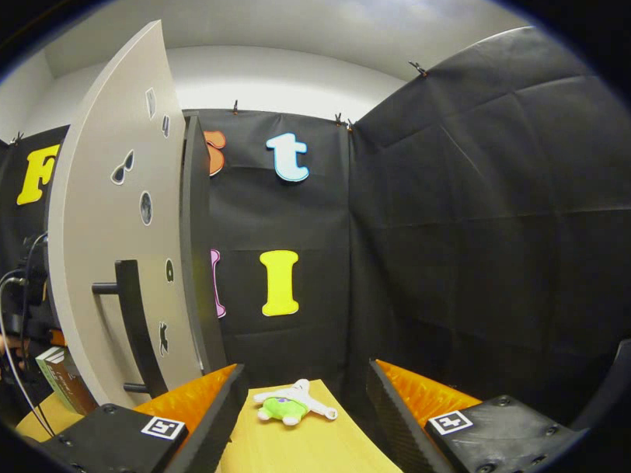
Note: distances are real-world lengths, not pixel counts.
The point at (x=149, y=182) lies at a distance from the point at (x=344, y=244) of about 99.4 centimetres.
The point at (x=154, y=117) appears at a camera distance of 23.7 centimetres.
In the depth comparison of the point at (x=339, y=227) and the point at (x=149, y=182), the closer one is the point at (x=149, y=182).
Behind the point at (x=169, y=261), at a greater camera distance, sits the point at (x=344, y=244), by 84.2 centimetres.
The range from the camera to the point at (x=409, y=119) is 76.5 centimetres.
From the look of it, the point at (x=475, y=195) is 55.1 centimetres from the camera.
